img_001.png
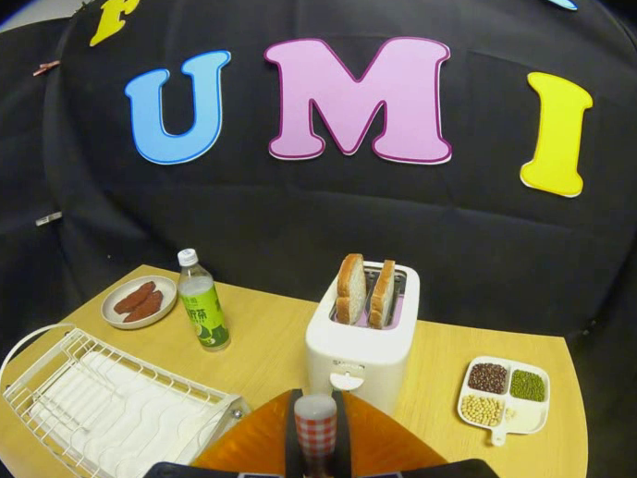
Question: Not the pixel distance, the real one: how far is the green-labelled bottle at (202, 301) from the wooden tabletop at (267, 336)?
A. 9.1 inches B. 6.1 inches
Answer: B.

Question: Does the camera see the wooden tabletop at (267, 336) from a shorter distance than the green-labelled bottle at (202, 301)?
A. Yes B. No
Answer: B.

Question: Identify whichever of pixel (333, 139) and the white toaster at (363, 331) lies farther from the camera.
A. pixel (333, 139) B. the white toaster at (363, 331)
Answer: A.

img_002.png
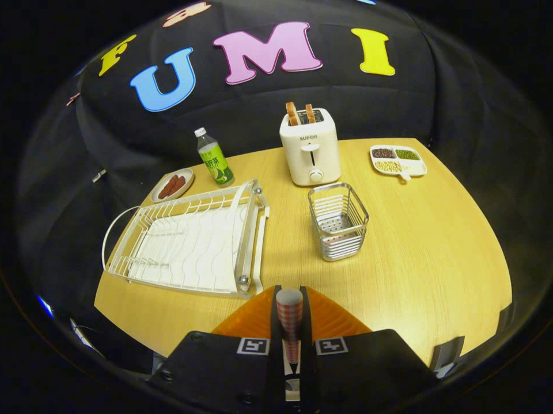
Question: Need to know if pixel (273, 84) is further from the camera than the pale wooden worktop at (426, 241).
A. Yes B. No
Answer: A.

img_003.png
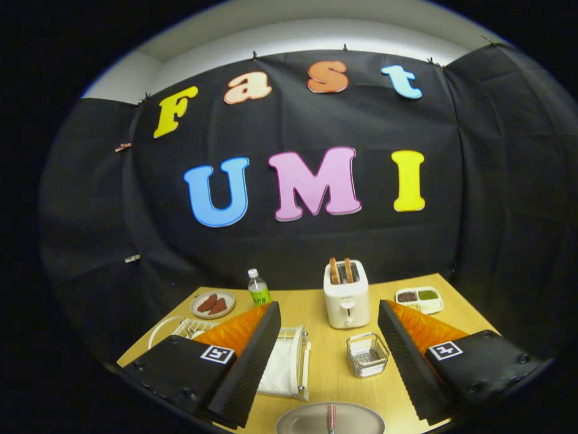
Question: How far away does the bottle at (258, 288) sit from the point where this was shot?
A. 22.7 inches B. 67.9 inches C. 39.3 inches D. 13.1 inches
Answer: A.

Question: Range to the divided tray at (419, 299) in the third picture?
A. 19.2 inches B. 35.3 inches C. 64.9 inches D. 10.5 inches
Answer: A.

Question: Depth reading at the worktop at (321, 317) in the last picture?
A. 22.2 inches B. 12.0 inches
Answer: A.

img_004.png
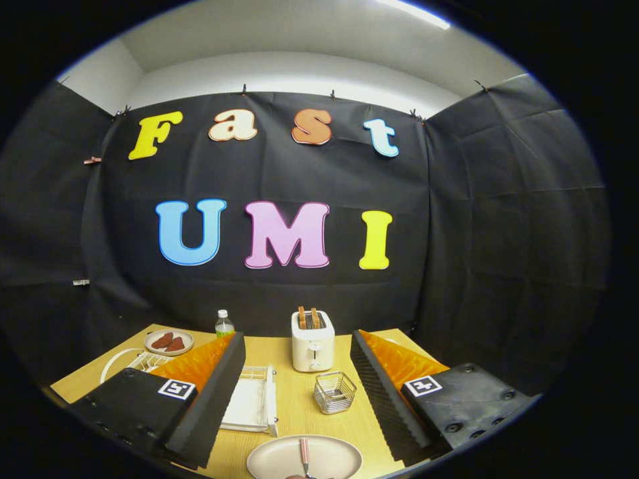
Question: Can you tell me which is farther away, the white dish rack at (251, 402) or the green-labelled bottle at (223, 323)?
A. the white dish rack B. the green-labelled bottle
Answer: B.

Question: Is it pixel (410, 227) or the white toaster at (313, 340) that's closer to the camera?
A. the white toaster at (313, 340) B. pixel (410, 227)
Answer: A.

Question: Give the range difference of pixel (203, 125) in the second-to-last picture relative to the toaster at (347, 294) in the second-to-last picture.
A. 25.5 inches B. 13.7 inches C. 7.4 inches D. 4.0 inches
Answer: B.

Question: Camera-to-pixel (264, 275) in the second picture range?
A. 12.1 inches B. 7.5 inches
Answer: A.

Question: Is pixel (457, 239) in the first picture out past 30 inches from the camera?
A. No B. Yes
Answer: A.

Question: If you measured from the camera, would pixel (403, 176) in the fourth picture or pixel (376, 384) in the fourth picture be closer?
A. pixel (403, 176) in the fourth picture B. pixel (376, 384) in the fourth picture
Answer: B.

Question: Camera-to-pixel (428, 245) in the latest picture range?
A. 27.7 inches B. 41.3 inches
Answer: B.

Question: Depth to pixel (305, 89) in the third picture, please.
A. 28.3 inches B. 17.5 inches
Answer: A.

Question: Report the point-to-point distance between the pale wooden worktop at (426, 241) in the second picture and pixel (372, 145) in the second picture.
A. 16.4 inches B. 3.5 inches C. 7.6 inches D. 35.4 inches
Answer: A.

